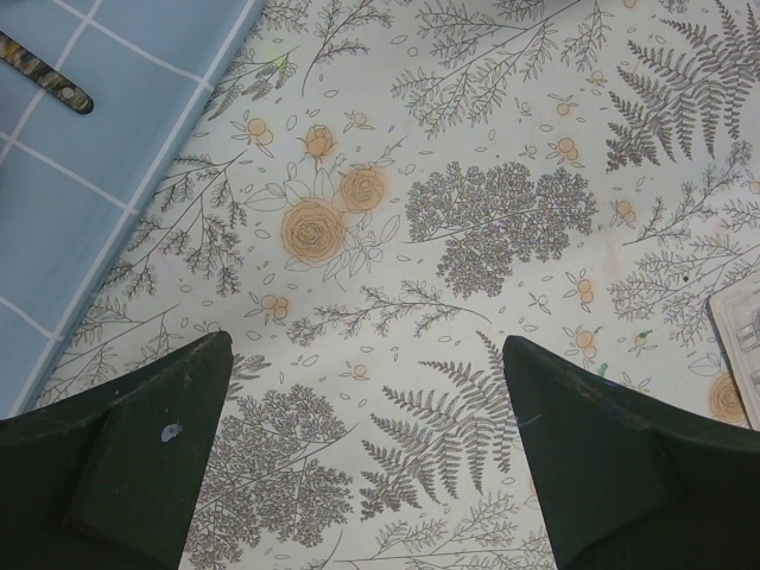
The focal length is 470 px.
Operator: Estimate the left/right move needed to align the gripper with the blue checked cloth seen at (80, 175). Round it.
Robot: left: 17 cm
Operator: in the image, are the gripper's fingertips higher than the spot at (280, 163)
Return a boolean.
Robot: false
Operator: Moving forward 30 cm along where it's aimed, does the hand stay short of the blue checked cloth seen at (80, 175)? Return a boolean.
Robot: false
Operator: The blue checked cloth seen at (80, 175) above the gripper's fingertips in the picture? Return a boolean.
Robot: true
